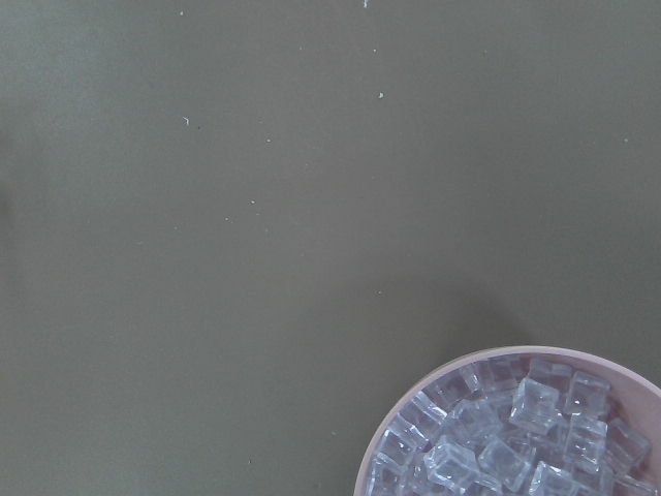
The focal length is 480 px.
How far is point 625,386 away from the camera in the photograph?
275 millimetres

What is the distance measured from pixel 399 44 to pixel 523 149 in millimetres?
120

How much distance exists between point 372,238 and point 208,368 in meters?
0.17

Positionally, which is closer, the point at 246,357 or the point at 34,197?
the point at 246,357

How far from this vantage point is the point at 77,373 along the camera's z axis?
39.5 centimetres

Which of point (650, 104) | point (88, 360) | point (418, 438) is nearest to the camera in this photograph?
point (418, 438)

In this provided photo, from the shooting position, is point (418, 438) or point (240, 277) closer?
point (418, 438)

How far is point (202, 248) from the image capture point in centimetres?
38.0

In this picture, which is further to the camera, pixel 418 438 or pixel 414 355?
pixel 414 355

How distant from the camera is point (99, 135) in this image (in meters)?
0.39

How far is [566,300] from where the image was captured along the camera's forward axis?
34.3cm

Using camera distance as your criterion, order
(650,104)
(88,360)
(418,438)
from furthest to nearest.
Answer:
(88,360) → (650,104) → (418,438)

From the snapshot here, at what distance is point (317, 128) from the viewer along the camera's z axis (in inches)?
14.47

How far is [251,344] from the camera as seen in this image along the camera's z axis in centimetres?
37.5

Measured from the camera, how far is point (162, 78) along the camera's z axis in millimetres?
385

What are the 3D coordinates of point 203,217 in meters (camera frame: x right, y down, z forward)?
(-0.101, -0.026, 0.380)

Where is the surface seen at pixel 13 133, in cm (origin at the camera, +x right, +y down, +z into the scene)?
(-26.7, -9.9, 40.3)

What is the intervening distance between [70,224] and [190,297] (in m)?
0.12

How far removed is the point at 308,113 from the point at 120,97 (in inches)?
6.15

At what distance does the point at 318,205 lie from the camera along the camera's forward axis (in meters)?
0.37

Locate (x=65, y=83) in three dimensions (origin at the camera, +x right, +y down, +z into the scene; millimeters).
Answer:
(-220, -139, 396)

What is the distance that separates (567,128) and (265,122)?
222 millimetres

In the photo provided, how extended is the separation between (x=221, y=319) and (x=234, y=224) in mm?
76
